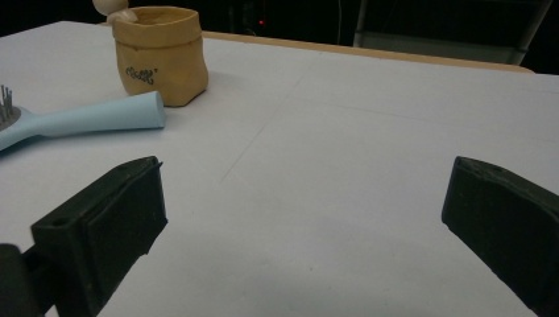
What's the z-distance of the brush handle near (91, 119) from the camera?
232 millimeters.
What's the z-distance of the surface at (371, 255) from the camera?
151 millimeters.
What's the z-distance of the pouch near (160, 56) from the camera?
247 millimeters.
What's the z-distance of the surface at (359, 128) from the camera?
248 millimeters.
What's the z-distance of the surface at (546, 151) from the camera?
220 millimeters.
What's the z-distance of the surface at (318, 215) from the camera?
173 millimeters.
